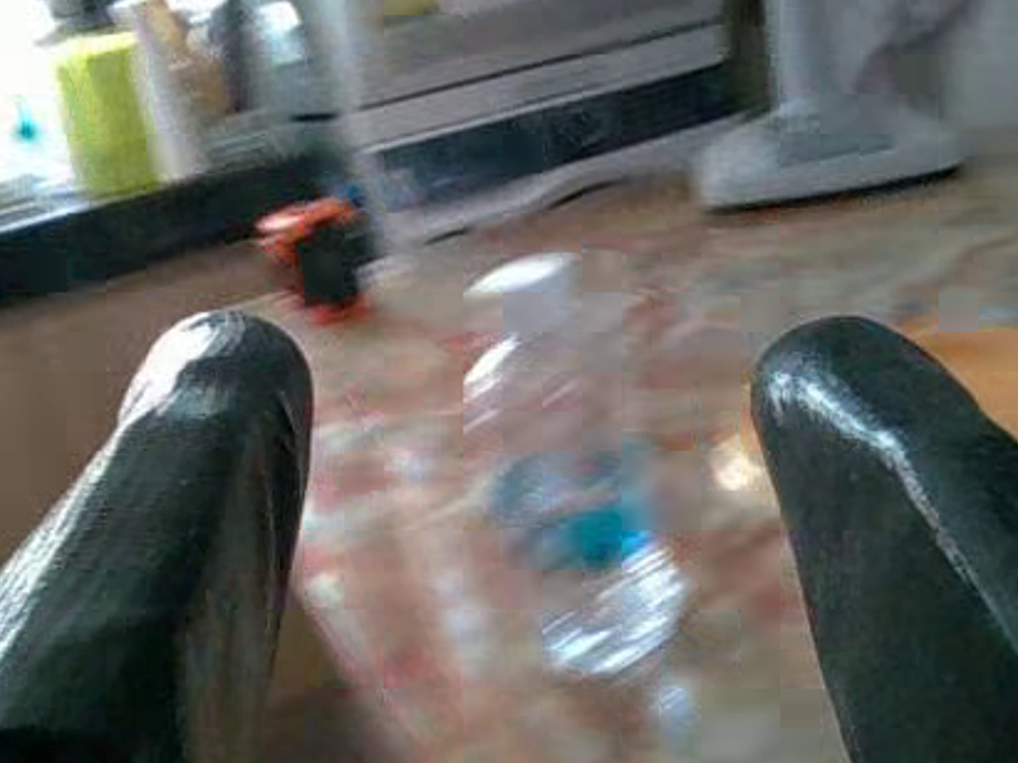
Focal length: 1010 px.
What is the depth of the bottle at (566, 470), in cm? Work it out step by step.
Real size ≈ 13.9 cm
Edge pixels: (519, 262), (613, 672)
Apparent size = √((613 - 519)² + (672 - 262)²) = 421 px
Depth = focal length × real size / apparent size = 1010 × 13.9 / 421 = 33.3 cm
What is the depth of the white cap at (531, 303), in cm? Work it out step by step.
Real size ≈ 2.3 cm
Edge pixels: (518, 261), (541, 332)
Apparent size = √((541 - 518)² + (332 - 261)²) = 75 px
Depth = focal length × real size / apparent size = 1010 × 2.3 / 75 = 31.0 cm
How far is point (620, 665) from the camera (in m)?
0.332
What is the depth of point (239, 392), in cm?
8.9
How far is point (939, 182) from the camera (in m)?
0.870
